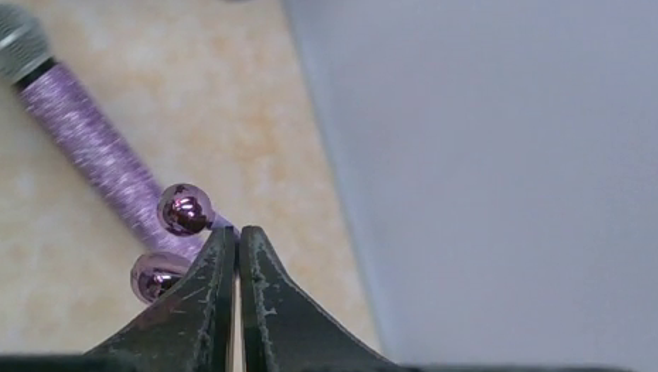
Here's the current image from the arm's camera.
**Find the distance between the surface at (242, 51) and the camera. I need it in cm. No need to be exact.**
about 63 centimetres

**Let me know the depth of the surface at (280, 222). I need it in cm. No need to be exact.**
about 61 centimetres

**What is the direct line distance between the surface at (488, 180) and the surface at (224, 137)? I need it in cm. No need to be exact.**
about 26 centimetres

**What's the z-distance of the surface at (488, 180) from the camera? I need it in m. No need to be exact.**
about 0.62 metres

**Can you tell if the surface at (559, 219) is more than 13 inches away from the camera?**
yes

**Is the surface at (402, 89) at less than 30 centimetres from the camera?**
no

